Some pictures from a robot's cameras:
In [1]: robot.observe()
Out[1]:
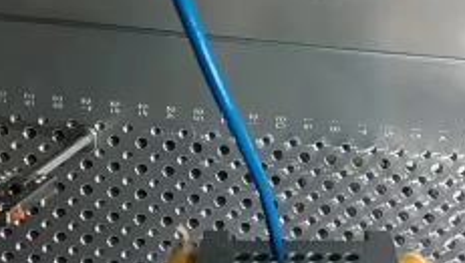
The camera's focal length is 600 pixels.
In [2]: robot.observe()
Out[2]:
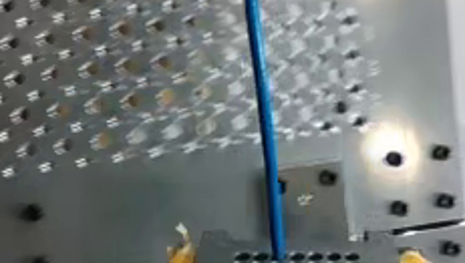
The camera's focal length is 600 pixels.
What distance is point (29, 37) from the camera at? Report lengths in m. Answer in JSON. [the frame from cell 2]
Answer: {"answer_m": 0.352}
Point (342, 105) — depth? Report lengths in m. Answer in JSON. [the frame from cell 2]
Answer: {"answer_m": 0.359}
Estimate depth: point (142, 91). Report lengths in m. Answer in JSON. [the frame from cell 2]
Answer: {"answer_m": 0.354}
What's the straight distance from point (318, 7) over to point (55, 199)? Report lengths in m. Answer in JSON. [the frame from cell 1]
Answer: {"answer_m": 0.241}
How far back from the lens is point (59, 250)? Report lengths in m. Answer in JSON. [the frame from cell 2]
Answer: {"answer_m": 0.352}
